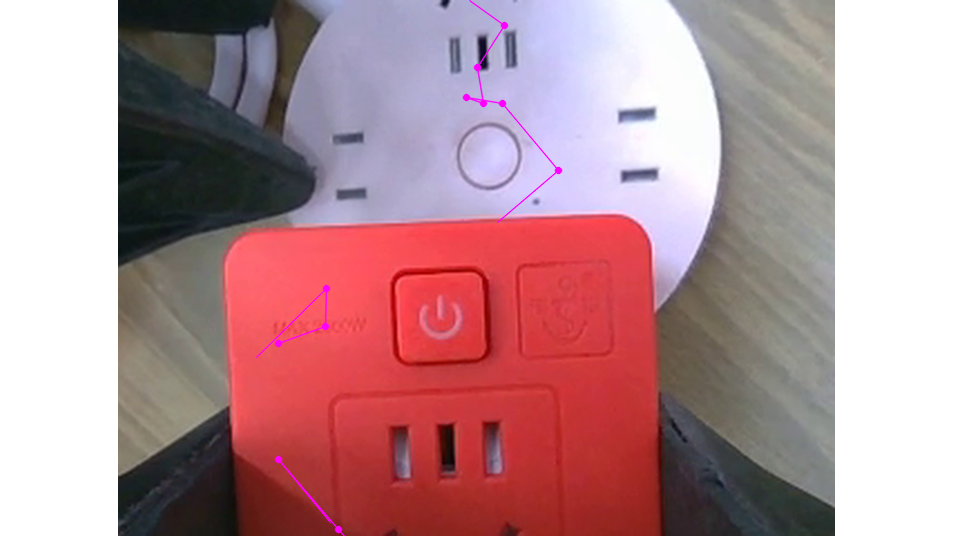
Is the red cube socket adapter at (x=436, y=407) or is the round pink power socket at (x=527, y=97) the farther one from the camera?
The round pink power socket

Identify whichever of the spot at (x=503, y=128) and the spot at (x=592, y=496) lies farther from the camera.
The spot at (x=503, y=128)

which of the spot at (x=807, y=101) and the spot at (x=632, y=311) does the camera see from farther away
The spot at (x=807, y=101)

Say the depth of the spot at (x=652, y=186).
185 millimeters

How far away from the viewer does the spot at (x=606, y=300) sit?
121 millimeters

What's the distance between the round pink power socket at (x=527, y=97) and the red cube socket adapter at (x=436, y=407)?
93 millimeters

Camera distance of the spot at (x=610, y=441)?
120 millimeters

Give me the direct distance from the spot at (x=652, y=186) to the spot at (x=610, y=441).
79 millimeters

